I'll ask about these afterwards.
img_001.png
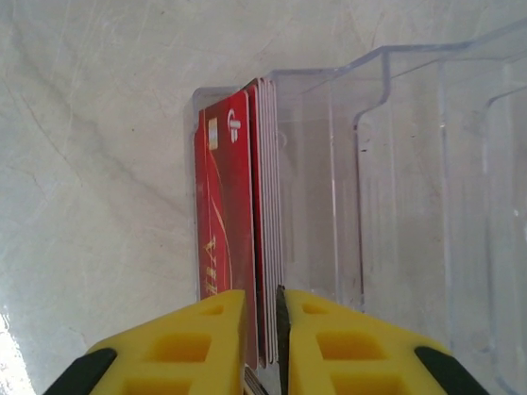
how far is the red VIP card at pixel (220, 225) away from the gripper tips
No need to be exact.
Approximately 0.04 m.
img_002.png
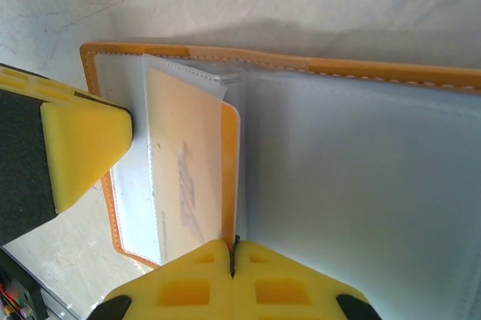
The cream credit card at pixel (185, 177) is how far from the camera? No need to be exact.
0.11 m from the camera.
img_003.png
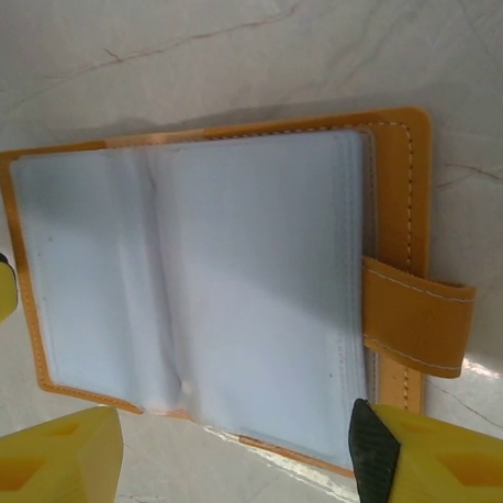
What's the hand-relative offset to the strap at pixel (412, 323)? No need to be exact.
It needs 0.04 m right, 0.02 m up and 0.01 m forward.
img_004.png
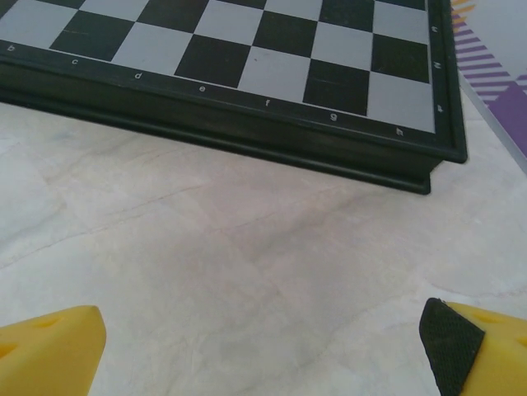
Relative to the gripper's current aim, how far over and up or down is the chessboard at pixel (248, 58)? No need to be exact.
That's 0.01 m left and 0.06 m up.
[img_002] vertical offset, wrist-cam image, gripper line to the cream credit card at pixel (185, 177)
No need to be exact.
0.01 m up in the tool frame.
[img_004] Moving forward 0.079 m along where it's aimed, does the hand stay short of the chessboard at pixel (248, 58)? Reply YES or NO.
YES
